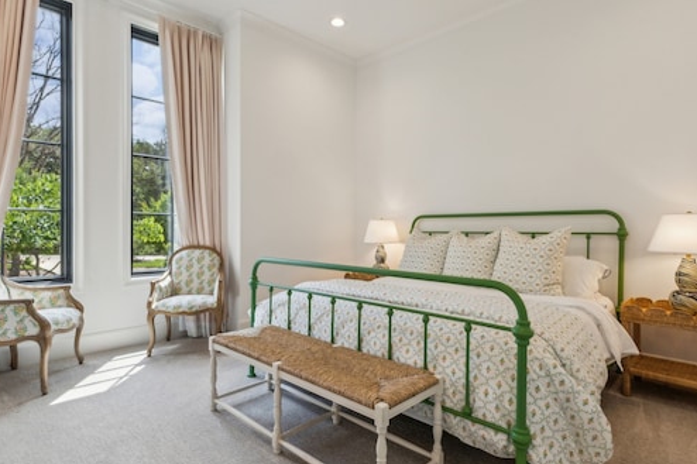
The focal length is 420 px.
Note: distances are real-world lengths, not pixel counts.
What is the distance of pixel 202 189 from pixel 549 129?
3150mm

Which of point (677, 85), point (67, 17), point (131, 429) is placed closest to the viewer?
point (131, 429)

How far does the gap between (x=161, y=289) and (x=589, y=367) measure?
128 inches

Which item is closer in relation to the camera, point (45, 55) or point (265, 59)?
point (45, 55)

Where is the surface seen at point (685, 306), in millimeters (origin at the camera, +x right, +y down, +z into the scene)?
(1994, 443, 2481)

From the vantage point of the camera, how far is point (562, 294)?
289cm

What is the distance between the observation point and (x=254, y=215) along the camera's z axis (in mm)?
4079

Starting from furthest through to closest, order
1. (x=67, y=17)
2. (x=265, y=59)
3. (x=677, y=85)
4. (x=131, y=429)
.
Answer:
(x=265, y=59) → (x=67, y=17) → (x=677, y=85) → (x=131, y=429)

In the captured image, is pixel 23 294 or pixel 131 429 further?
pixel 23 294

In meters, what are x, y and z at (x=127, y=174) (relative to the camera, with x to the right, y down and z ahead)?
(-1.96, -0.51, 3.67)

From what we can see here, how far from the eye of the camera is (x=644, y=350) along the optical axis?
301 cm

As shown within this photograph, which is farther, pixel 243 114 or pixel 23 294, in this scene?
pixel 243 114

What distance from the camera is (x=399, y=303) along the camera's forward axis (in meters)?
2.21

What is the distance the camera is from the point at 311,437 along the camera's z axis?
2120 millimetres

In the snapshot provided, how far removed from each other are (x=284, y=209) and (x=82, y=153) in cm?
182

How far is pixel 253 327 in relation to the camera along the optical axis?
2.63 m

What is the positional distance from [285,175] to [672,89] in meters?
3.26

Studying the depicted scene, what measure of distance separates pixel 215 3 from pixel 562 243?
3587mm

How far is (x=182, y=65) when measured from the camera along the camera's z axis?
3.88 meters

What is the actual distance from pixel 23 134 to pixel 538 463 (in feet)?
12.6

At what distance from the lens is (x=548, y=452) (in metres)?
1.60

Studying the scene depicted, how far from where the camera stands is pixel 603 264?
10.0 feet

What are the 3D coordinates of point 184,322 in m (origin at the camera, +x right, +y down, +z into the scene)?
(-1.59, 0.87, 4.01)
